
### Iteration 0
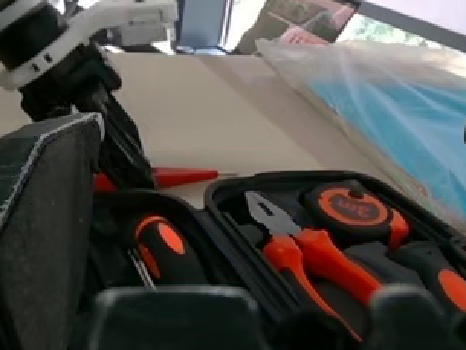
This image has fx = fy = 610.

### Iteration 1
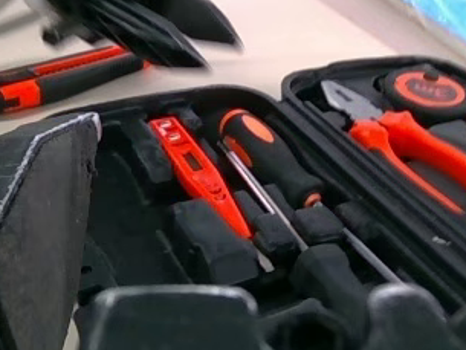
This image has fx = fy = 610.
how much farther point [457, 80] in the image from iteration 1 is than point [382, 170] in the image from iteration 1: 11.0cm
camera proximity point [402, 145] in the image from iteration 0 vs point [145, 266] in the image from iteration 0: point [145, 266] in the image from iteration 0
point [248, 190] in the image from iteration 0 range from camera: 39.3cm
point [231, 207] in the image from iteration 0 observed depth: 37.9cm
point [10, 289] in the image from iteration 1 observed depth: 6.5cm
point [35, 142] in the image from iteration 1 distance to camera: 7.7cm
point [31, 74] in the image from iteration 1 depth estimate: 38.8cm
